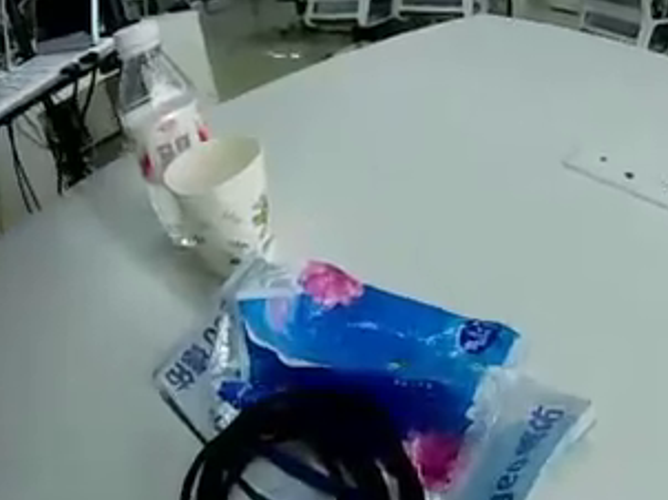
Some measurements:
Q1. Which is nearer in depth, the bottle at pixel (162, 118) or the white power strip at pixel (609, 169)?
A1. The bottle.

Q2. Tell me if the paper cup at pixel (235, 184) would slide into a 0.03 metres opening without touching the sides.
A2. Nope.

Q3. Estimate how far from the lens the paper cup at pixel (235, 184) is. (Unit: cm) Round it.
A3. 26 centimetres.

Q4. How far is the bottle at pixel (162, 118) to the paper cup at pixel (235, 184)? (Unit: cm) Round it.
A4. 8 centimetres.

